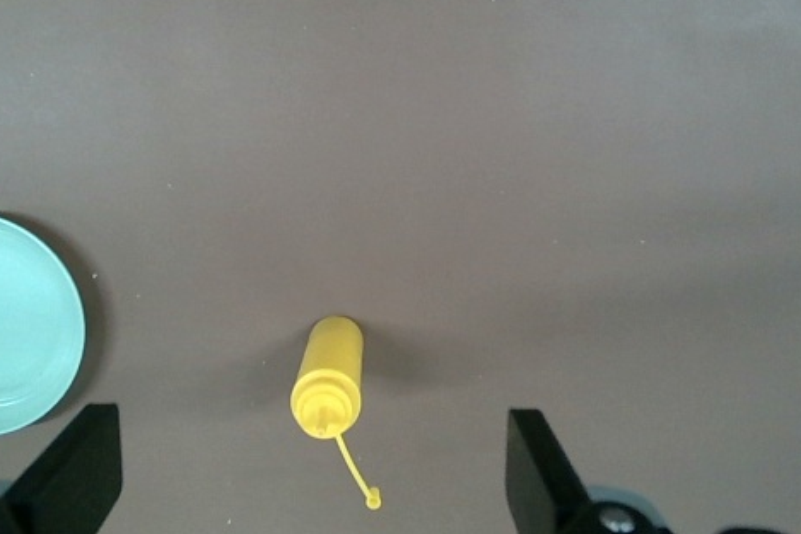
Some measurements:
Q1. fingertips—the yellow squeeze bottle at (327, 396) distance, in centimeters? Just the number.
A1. 28.6

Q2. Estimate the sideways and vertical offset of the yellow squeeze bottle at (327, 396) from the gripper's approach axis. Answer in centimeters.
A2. 1.0 left / 11.3 down

